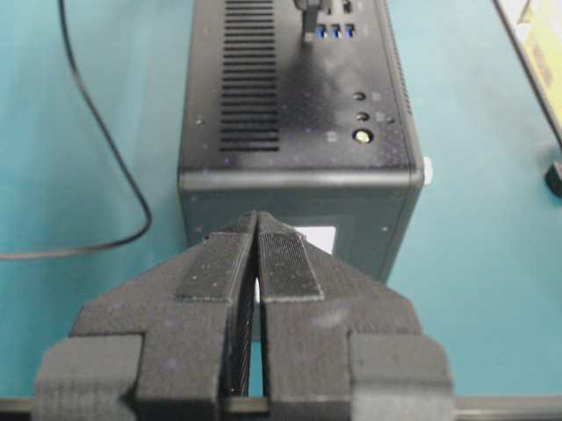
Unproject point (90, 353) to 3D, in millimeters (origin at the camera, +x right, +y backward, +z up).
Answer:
(-25, -78, -20)

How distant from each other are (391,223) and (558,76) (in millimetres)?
427

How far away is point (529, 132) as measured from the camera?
22.14 inches

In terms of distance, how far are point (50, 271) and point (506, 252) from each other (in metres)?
0.382

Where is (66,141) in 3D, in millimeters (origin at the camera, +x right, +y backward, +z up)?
(-194, -529, 62)

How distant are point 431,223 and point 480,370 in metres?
0.134

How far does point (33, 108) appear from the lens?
55.4 centimetres

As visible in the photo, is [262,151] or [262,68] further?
[262,68]

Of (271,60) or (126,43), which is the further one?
(126,43)

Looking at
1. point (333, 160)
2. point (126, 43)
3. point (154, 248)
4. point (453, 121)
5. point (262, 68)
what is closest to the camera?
point (333, 160)

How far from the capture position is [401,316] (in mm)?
85

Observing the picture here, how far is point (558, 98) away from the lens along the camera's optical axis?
591mm

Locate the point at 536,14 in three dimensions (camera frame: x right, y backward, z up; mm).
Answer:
(324, -675, 235)

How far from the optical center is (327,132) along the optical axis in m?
0.287

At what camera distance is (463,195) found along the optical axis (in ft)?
1.688

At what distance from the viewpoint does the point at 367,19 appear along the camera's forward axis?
339mm

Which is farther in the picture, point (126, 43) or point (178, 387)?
point (126, 43)

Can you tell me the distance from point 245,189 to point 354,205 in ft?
0.188

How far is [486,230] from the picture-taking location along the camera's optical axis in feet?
1.615

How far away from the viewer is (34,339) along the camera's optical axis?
16.39 inches

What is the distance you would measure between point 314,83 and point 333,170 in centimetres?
6.0

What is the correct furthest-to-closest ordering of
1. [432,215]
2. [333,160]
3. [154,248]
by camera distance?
[432,215], [154,248], [333,160]

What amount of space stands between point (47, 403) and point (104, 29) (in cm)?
61.8
